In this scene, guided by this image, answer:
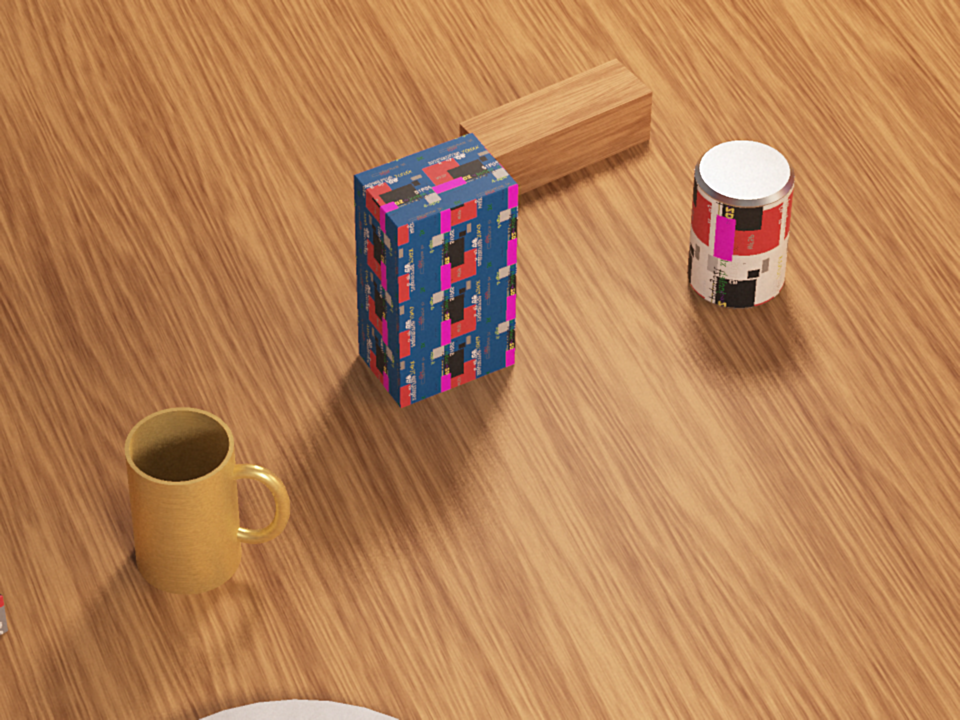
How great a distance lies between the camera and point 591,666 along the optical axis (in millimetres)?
2090

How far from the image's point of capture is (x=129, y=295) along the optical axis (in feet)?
7.714

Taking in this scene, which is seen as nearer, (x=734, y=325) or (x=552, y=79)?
(x=734, y=325)

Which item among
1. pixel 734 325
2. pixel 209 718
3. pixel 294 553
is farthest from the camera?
pixel 734 325

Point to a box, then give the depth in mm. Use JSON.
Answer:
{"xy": [436, 268], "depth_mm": 2189}

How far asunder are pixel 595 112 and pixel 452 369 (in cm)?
28.4

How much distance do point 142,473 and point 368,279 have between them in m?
0.257

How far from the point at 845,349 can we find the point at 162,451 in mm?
528

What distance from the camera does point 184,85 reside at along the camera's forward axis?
253.3 centimetres

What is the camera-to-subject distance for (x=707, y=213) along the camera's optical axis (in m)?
2.289

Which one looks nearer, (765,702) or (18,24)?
(765,702)

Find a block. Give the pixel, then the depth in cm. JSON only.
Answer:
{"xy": [566, 125], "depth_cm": 242.3}

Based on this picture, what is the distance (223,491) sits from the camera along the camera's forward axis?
2.085m

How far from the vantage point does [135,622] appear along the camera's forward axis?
211.5 cm

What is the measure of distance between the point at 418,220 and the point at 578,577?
0.888ft

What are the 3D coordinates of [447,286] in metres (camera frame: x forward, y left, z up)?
(2.207, 0.023, 0.052)

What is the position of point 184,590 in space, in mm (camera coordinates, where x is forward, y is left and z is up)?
(2131, 203, -158)

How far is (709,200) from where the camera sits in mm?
2279

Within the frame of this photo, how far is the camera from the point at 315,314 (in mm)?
2337
